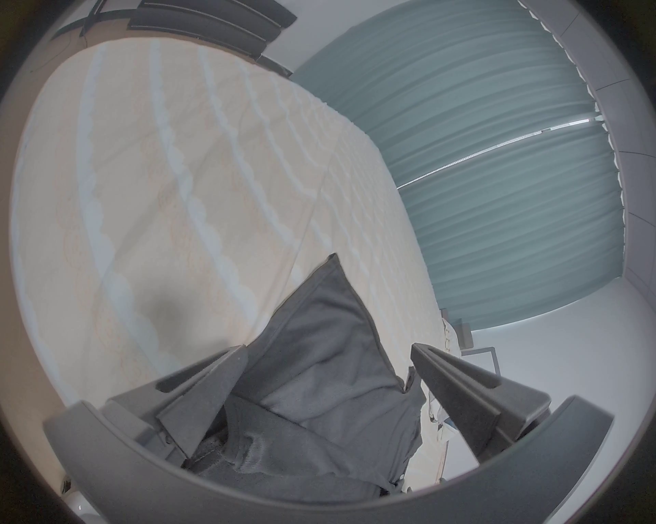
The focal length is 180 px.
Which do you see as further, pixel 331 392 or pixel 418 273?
pixel 418 273

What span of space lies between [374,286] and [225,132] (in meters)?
0.35

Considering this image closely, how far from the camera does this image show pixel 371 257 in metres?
0.39

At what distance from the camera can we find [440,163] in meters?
1.19

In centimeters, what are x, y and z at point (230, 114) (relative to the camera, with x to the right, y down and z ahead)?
(-12.3, -19.0, 16.9)

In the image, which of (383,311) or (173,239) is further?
(383,311)

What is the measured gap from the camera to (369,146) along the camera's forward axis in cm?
82.0

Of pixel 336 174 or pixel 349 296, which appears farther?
pixel 336 174

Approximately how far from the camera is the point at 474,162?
3.451 feet

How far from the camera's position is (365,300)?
0.31 m

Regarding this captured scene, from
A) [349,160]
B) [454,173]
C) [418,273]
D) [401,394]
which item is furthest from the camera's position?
[454,173]

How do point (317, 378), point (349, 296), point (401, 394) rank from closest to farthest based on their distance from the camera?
point (317, 378)
point (349, 296)
point (401, 394)

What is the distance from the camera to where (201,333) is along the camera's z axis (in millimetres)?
104

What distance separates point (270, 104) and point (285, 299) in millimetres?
319

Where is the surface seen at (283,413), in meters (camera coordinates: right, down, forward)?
(-0.037, 0.129, 0.120)

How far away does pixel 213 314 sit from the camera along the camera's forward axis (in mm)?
115

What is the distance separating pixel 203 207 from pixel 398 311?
0.47 m

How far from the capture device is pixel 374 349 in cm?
28.3

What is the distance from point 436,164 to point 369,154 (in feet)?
2.88

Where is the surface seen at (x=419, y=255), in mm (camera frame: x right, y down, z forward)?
(596, -39, 1059)

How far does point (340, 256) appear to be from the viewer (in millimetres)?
283

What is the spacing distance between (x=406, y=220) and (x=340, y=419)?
42.39 inches

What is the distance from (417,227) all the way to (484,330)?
4.618ft
